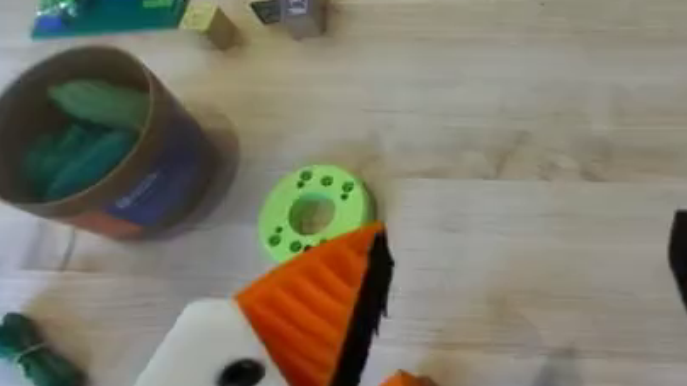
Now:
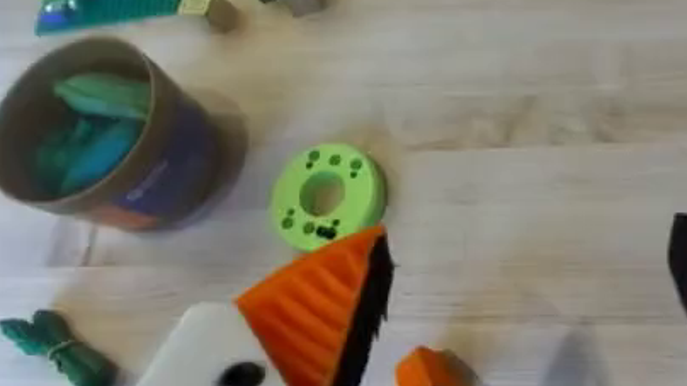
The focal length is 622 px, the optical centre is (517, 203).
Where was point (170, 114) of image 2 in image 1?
[166, 126]
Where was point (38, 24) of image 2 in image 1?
[34, 28]
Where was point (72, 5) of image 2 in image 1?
[71, 13]
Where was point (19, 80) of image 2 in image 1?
[14, 82]
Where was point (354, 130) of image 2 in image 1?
[347, 153]
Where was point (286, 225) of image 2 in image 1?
[273, 242]
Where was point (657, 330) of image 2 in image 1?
[634, 365]
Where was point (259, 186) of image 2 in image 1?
[247, 202]
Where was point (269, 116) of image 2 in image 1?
[263, 134]
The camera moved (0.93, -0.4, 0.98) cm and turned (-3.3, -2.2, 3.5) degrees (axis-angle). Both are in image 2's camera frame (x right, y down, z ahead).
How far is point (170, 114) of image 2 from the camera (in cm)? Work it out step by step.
Match in image 1: (166, 126)
Lens distortion: small
With the camera's turn undone = (166, 126) rotated by (3.3, 2.2, -3.5) degrees = (189, 112)
Shift in x = 189 − 170 = 19 px
Pixels from centre = 189 − 517 = -328 px
Depth = (focal length × move right − pixels from centre × move ahead) ÷ shift = (622 × 0.93 − (-328) × 0.98) ÷ 19 = (578.46 − (-321.44)) ÷ 19 = 899.9 ÷ 19 = 47.4 cm
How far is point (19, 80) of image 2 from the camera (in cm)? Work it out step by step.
Match in image 1: (14, 82)
Lens distortion: small
With the camera's turn undone = (14, 82) rotated by (3.3, 2.2, -3.5) degrees = (40, 78)
Shift in x = 40 − 19 = 21 px
Pixels from centre = 40 − 517 = -477 px
Depth = (focal length × move right − pixels from centre × move ahead) ÷ shift = (622 × 0.93 − (-477) × 0.98) ÷ 21 = (578.46 − (-467.46)) ÷ 21 = 1045.92 ÷ 21 = 49.8 cm
